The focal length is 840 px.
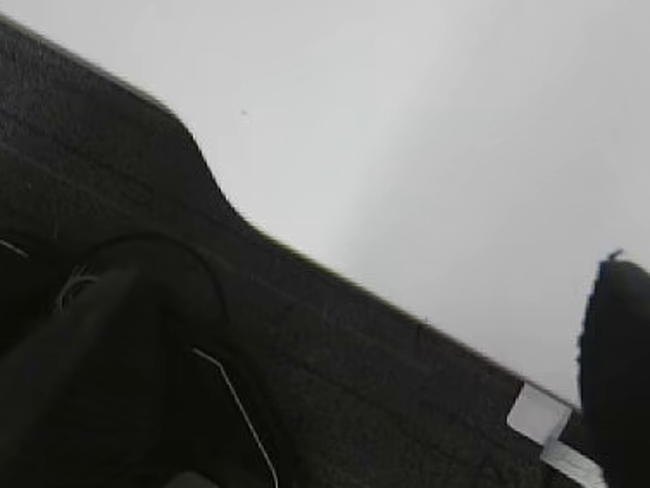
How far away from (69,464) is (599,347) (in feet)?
0.219

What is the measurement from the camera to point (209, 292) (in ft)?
3.427

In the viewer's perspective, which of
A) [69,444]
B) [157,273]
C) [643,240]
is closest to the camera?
[69,444]

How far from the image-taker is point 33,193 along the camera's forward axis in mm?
1073

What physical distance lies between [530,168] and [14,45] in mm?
948

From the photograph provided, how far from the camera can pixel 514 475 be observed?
100.7 cm

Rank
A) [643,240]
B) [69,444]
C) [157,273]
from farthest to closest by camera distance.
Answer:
[157,273]
[643,240]
[69,444]

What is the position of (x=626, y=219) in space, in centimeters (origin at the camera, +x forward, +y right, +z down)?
(30.7, 11.1, -0.9)

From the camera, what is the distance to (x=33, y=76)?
1094 mm

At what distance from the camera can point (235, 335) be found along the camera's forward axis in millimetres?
1038

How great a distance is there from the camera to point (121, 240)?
1054 millimetres

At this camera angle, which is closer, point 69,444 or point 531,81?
point 69,444

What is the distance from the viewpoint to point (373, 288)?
311 mm

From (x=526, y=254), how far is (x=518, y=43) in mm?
81

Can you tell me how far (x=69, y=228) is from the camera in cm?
106.5

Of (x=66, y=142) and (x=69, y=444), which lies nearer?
(x=69, y=444)

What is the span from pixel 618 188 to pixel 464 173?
0.188 feet

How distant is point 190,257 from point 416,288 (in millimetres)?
768

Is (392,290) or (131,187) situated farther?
(131,187)

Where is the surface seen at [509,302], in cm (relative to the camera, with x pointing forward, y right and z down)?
(30.5, 6.7, 2.1)

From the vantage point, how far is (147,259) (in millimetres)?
1054

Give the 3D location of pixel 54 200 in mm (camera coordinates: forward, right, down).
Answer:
(1071, -332, -55)

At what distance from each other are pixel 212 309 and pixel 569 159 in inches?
30.45
